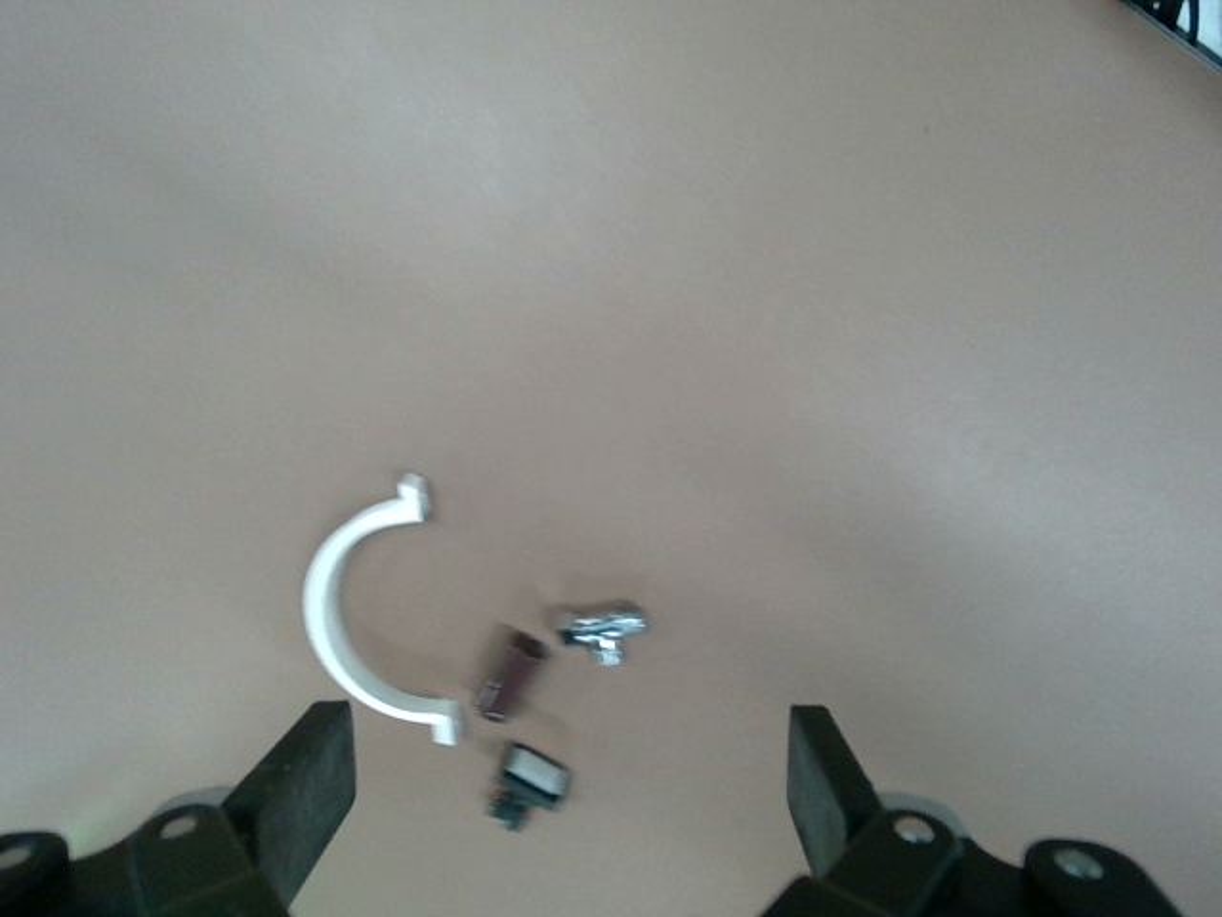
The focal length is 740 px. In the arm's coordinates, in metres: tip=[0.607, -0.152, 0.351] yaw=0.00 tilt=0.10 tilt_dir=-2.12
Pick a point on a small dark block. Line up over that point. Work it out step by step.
Small dark block: pixel (506, 673)
Spot straight below the gripper: (629, 468)
Error right in the picture ≈ -0.089 m
Error up in the picture ≈ -0.144 m
Picture right, in the arm's axes = (cos(yaw), sin(yaw)) = (cos(0.00), sin(0.00)) = (1.000, 0.000)
Picture up, in the arm's axes = (-sin(yaw), cos(yaw)) = (0.000, 1.000)
Move = error right × picture right + error up × picture up = -0.089 × (1.000, 0.000) + (-0.144) × (0.000, 1.000) = (-0.089, -0.144) m
New position = tip + move = (0.607, -0.152) + (-0.089, -0.144) = (0.518, -0.296) m
Distance to move = √((-0.089)² + (-0.144)²) = 0.169 m
Lined up already (within 0.02 m)? 0.169 ≥ 0.02, so no
